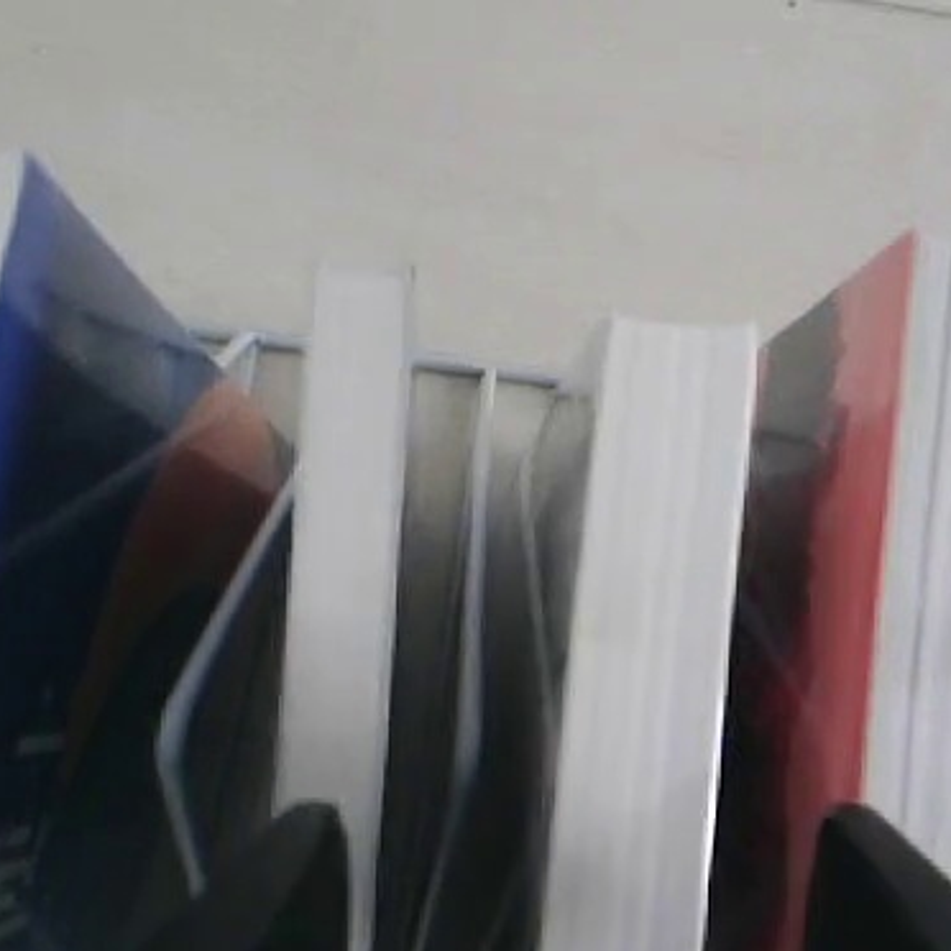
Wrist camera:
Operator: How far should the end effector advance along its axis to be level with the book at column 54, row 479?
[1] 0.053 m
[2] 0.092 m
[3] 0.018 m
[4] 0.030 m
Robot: 1
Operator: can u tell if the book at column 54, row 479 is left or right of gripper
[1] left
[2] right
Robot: 1
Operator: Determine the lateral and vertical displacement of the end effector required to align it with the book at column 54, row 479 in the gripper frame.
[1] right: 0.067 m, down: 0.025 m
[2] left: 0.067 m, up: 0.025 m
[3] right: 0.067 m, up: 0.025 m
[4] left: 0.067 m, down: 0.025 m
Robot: 2
